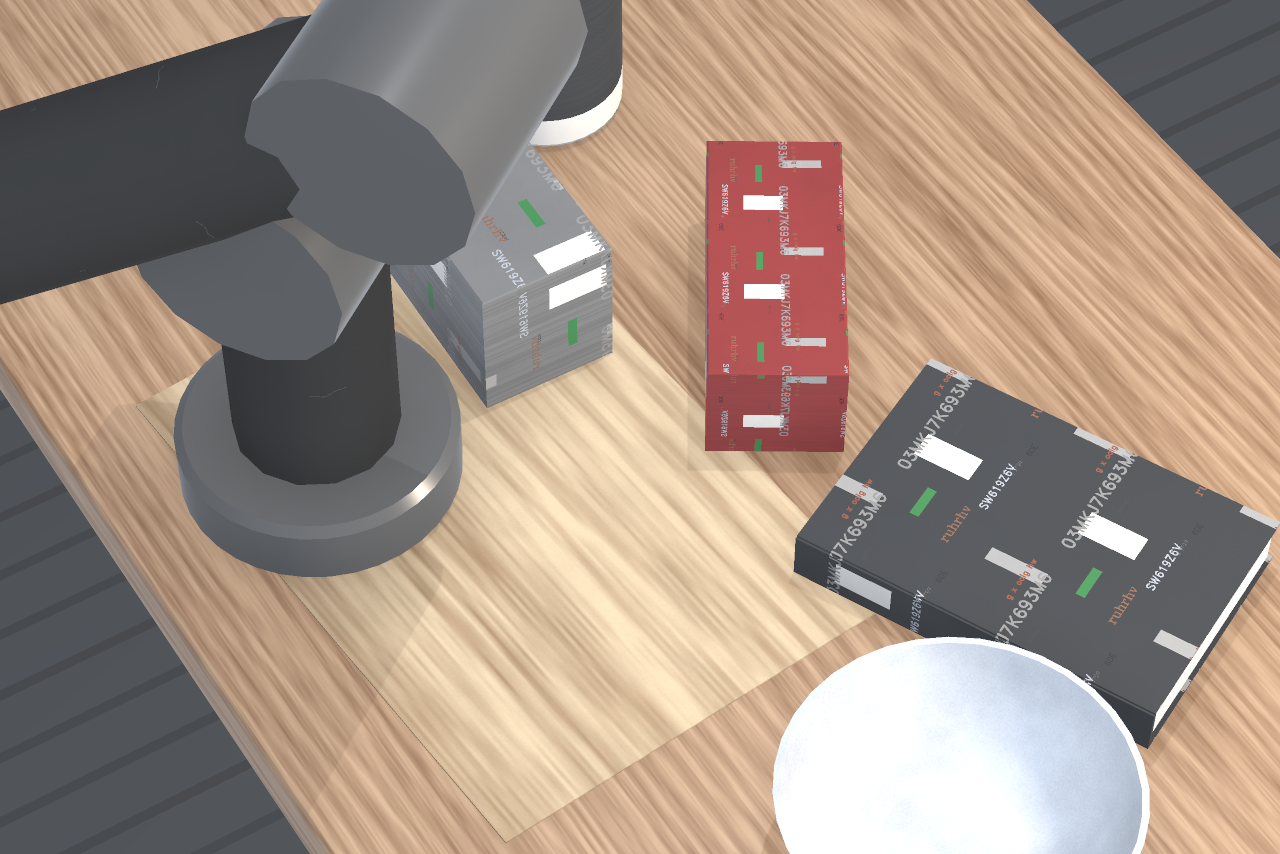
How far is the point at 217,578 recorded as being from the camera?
5.190 ft

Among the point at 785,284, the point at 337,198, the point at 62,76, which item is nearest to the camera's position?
the point at 337,198

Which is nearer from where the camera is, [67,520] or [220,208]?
[220,208]

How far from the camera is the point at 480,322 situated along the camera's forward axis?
1596mm

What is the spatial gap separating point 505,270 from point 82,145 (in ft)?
0.832

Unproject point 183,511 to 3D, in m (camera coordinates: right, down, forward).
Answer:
(-0.200, 0.037, 1.605)

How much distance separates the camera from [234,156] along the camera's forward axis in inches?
54.36

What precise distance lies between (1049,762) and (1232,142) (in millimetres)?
1382

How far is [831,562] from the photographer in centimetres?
156.2

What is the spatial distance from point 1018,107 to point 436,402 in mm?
346

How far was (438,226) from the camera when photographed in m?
1.368

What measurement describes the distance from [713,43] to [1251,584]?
15.73 inches

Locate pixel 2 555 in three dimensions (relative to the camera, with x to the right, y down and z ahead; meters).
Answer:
(-0.446, 0.090, 2.560)

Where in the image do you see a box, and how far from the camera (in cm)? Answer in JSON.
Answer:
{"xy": [775, 297], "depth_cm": 160.9}

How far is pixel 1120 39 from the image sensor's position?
2879 millimetres

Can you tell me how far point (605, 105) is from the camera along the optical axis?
1.735 metres

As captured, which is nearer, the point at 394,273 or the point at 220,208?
the point at 220,208

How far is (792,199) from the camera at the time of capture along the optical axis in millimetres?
1646
